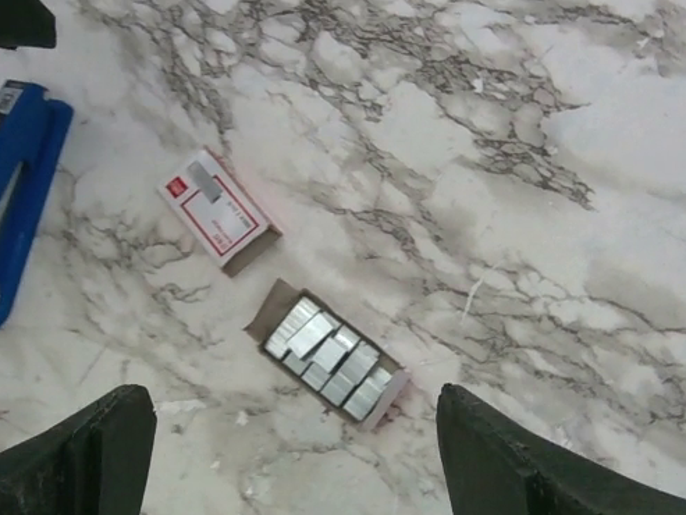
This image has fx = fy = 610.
Compared with the jaws, is the small red-and-white box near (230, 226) on the left or the right?
Left
how much further does the gripper need to advance to be level with the small red-and-white box
17 cm
